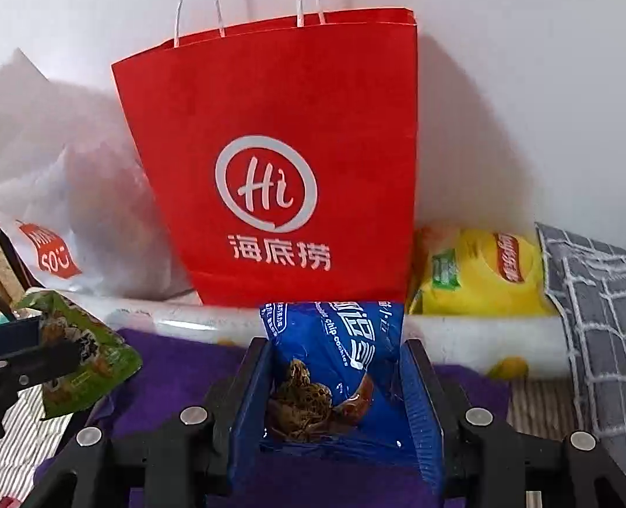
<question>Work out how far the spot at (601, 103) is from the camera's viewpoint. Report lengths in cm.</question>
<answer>~23.8 centimetres</answer>
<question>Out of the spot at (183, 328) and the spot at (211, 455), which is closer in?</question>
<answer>the spot at (211, 455)</answer>
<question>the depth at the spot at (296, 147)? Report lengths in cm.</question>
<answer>~23.6 centimetres</answer>
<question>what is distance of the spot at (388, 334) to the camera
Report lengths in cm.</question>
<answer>~11.3 centimetres</answer>
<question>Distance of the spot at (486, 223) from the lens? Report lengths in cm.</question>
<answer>~36.5 centimetres</answer>
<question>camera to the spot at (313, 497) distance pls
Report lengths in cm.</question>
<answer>~21.8 centimetres</answer>
